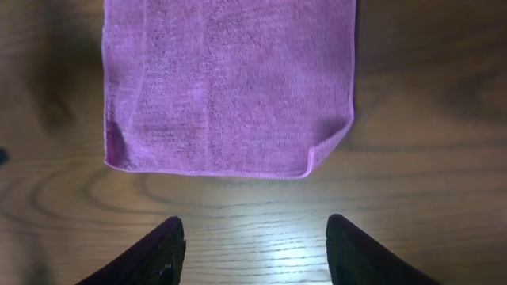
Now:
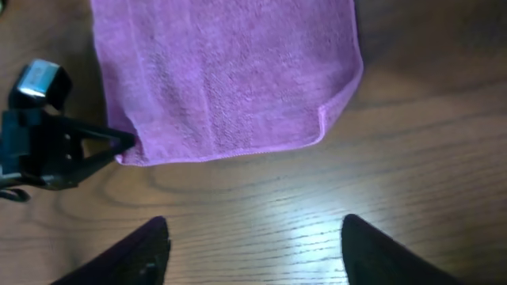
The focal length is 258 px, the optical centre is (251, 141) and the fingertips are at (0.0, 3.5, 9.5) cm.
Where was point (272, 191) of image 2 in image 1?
[262, 213]
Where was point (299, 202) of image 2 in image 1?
[285, 226]
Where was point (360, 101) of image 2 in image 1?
[350, 144]
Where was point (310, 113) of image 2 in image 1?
[302, 150]
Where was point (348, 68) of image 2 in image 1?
[340, 117]
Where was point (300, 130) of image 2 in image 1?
[290, 162]
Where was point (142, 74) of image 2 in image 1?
[145, 83]
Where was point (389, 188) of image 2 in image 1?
[367, 224]
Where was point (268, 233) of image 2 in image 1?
[253, 251]
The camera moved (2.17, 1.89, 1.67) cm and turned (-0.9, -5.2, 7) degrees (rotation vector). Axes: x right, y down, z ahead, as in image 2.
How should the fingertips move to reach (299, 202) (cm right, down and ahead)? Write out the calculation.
Match in image 1: (285, 226)
Lens distortion: small
Corrected for the turn = (285, 226) rotated by (0.9, 5.2, -7) degrees = (319, 217)
Parallax in x = 319 - 299 = 20 px
Pixels from centre = 319 - 251 = 68 px
Depth = (focal length * move right - pixels from centre * move ahead) / parallax = (258 * 2.17 - 68 * 1.67) / 20 = (559.86 - 113.56) / 20 = 446.3 / 20 = 22.3 cm
Right of the camera = (x - centre x) * depth / focal length = (299 - 251) * 22.3 / 258 = 4.1 cm
Down from the camera = (y - centre y) * depth / focal length = (202 - 141) * 22.3 / 258 = 5.3 cm
Offset = (right, down, depth) - fingertips = (4.1, 5.3, 22.3) - (0.0, 3.5, 9.5) = (4.1, 1.8, 12.8) cm
If I closed now, would that point be between the fingertips? no
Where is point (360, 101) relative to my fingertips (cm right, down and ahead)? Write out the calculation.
Match in image 1: (350, 144)
Lens distortion: small
Corrected for the turn = (350, 144) rotated by (0.9, 5.2, -7) degrees = (377, 126)
Parallax in y = 126 - 101 = 25 px
Pixels from centre = 126 - 141 = -15 px
Depth = (focal length * move down - pixels from centre * move ahead) / parallax = (258 * 1.89 - (-15) * 1.67) / 25 = (487.62 - (-25.05)) / 25 = 512.67 / 25 = 20.5 cm
Right of the camera = (x - centre x) * depth / focal length = (360 - 251) * 20.5 / 258 = 8.7 cm
Down from the camera = (y - centre y) * depth / focal length = (101 - 141) * 20.5 / 258 = -3.2 cm
Offset = (right, down, depth) - fingertips = (8.7, -3.2, 20.5) - (0.0, 3.5, 9.5) = (8.7, -6.7, 11.0) cm
If I closed now, would that point be between the fingertips? no
